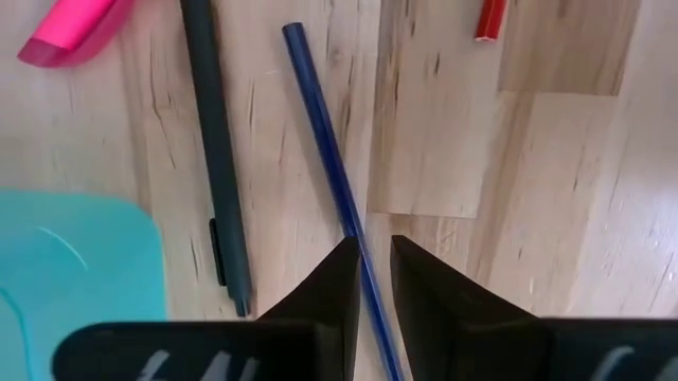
**Would you say the dark blue pencil seen at (292,30) is less than 7 inches from the gripper's fingertips?**
yes

**Alignment to the pink pen seen at (81,24), two components please: lateral and vertical. Round it. Tell me briefly.**
4 inches left and 3 inches up, then it's aligned.

**What's the z-distance of the black pen seen at (227,231) from the camera? Round it. Tell me briefly.**
Looks like 5 inches.

**Which side would I find the black pen seen at (227,231) on relative to my fingers, left or right? Tell me briefly.**
Looks like left.

**Camera-to-pink pen seen at (81,24) range? Round it. Answer in a sentence.**
The depth is 5 inches.

